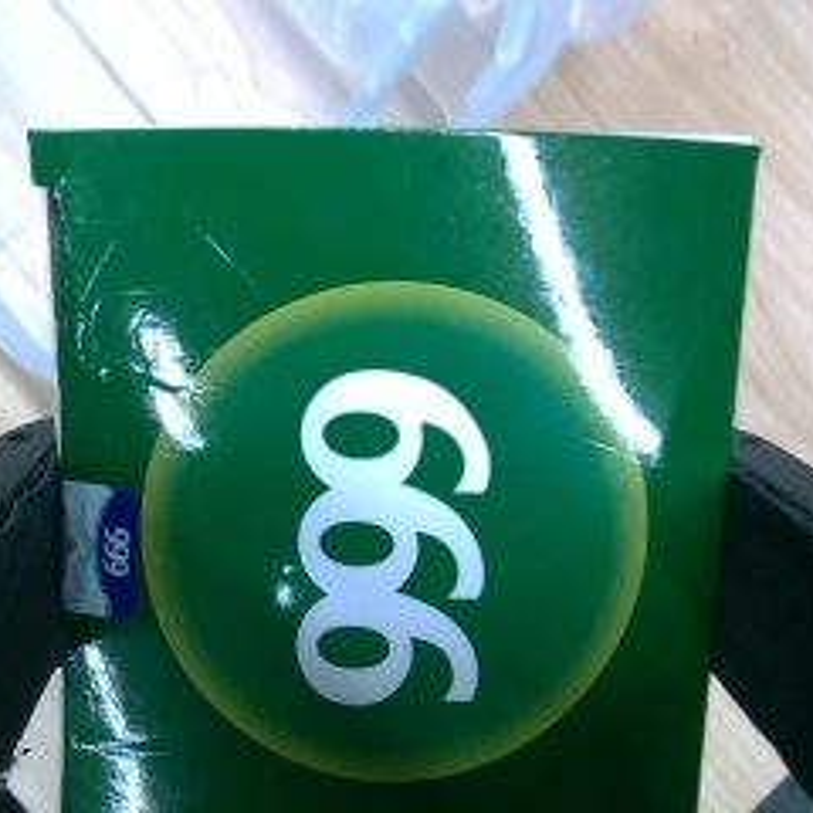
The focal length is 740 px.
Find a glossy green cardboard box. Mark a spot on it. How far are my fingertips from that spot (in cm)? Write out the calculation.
Where the fingertips would meet: pixel (361, 449), depth ≈ 11.2 cm
Glossy green cardboard box: pixel (398, 360), depth ≈ 7.7 cm
Forward = object depth − fingertip depth = 7.7 − 11.2 = -3.5 cm
Right of the fingertips ≈ 0.1 cm
Down from the fingertips ≈ -1.1 cm
Straight-line distance = √(forward² + right² + down²) = √((-3.5)² + 0.1² + (-1.1)²) = 3.7 cm
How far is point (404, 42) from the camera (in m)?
0.30
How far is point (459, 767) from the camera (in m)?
0.08
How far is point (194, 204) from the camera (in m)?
0.08
